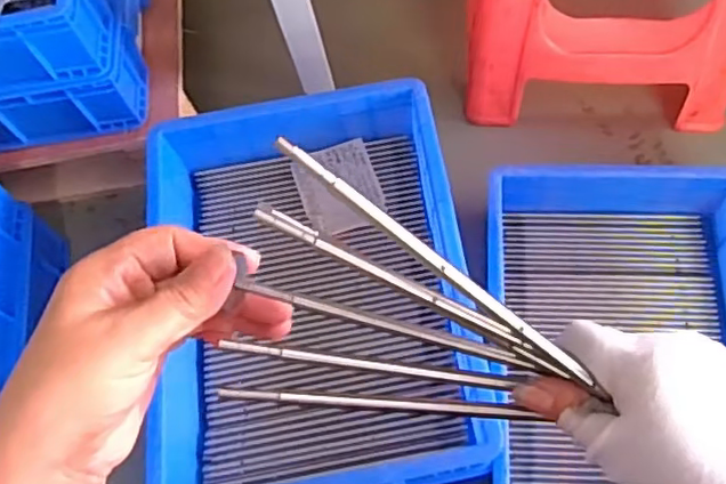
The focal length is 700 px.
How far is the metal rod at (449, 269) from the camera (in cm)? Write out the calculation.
Edge pixels: (277, 140), (609, 397)
Real size ~ 18.3 cm
Apparent size = sqrt((609 - 277)**2 + (397 - 140)**2) = 420 px
Distance from the camera = focal length * real size / apparent size = 700 * 18.3 / 420 = 30.5 cm
